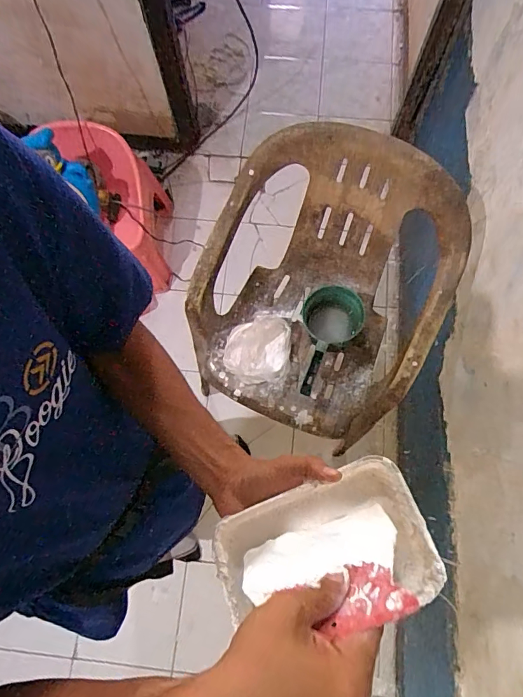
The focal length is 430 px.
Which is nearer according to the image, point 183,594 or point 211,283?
point 211,283

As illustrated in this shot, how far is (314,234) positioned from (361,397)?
16.64 inches

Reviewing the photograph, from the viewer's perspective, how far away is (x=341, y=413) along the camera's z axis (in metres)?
1.038

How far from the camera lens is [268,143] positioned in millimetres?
925

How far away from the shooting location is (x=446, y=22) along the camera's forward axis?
53.94 inches

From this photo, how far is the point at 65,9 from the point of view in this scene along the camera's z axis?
134.1cm

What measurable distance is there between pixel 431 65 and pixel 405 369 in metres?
1.242

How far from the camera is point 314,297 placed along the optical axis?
1.108 meters

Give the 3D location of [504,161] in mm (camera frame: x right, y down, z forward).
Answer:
(510, -391, 895)

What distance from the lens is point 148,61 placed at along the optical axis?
1.390 meters

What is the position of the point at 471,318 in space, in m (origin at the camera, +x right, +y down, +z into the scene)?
(0.465, -0.066, 0.947)

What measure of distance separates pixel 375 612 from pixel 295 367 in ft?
2.764

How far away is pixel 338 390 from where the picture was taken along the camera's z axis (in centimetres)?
106.0

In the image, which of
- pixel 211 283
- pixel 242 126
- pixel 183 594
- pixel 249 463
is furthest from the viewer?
pixel 242 126

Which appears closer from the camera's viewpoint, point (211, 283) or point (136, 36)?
point (211, 283)

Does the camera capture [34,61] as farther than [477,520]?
Yes

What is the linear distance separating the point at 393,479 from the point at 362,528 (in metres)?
0.054

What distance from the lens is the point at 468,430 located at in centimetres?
91.1

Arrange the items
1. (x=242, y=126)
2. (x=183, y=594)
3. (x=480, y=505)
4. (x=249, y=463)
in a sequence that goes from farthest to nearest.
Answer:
(x=242, y=126) → (x=183, y=594) → (x=480, y=505) → (x=249, y=463)

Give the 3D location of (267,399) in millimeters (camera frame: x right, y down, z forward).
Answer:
(15, 128, 1070)

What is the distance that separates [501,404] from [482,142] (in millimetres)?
604

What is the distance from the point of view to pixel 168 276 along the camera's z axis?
1633mm

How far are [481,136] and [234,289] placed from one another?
0.970 m
